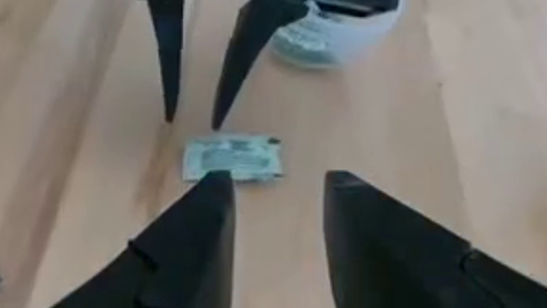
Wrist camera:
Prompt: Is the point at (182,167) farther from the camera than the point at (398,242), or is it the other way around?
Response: the point at (182,167)

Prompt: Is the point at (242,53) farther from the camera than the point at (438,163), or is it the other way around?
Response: the point at (438,163)

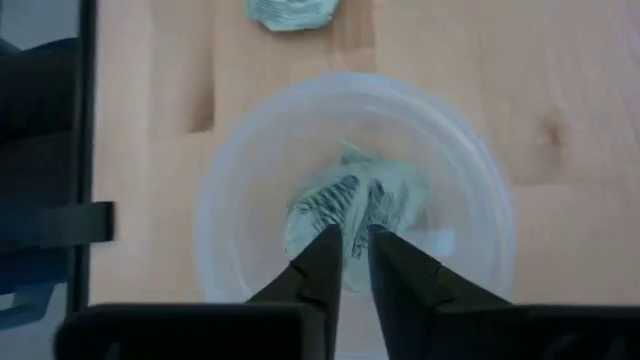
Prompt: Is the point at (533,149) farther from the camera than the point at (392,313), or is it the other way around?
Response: the point at (533,149)

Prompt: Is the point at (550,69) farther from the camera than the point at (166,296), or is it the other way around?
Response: the point at (166,296)

